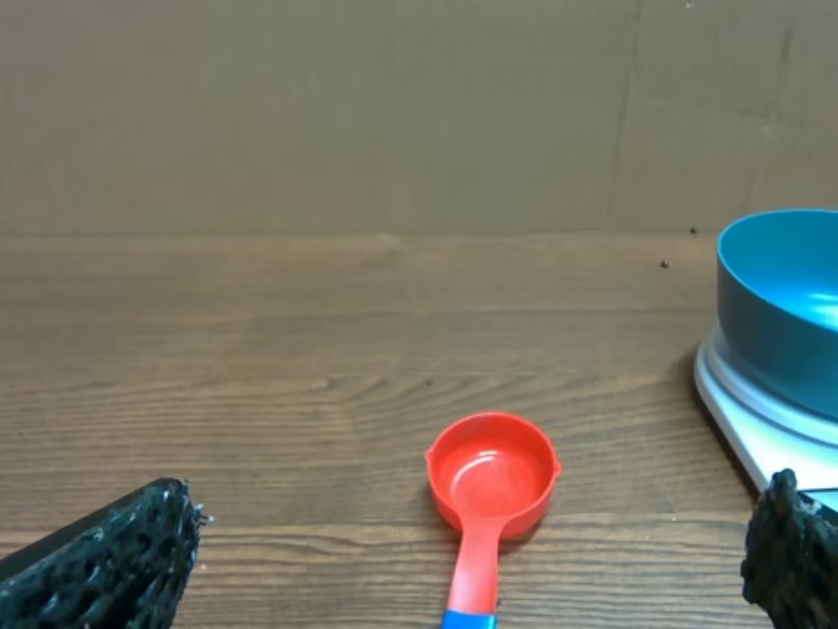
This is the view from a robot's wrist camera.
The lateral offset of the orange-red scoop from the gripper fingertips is 7 millimeters to the right.
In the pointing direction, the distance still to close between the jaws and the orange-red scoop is 175 millimeters.
